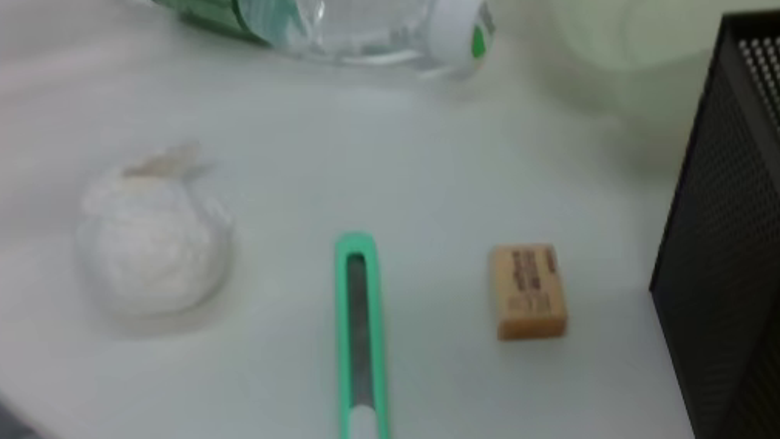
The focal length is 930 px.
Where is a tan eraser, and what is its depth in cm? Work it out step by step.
Pixel: (529, 292)
Endpoints: (523, 246), (533, 337)
Size in pixels = √((533 − 523)² + (337 − 246)²) = 92 px
Actual size ≈ 3.2 cm
Distance from the camera = focal length × actual size ÷ size in pixels = 930 × 3.2 ÷ 92 = 32.3 cm
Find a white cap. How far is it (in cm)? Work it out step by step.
Pixel: (459, 28)
Endpoints: (430, 22), (491, 22)
Size in pixels = 491 − 430 = 61 px
Actual size ≈ 2.4 cm
Distance from the camera = focal length × actual size ÷ size in pixels = 930 × 2.4 ÷ 61 = 36.6 cm
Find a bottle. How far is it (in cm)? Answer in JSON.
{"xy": [343, 6], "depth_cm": 36.8}
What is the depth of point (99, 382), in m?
0.305
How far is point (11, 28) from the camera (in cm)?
42.4
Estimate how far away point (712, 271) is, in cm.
25.6
